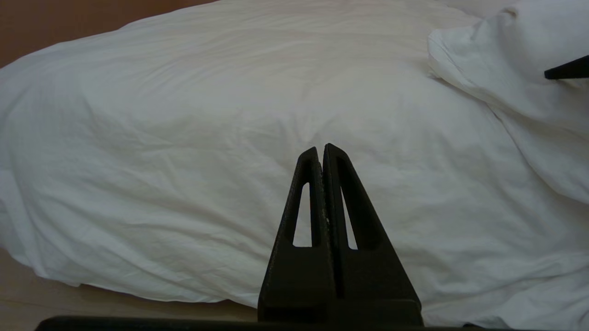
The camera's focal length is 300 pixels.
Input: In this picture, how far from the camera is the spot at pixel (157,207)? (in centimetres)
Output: around 52.3cm
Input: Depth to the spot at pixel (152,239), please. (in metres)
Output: around 0.538m
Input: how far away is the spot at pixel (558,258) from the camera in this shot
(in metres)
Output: around 0.430m
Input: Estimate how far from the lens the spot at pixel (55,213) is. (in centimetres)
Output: around 54.6cm
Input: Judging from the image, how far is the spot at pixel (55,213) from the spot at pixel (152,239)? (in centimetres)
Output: around 19.1cm
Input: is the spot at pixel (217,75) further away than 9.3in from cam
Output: yes
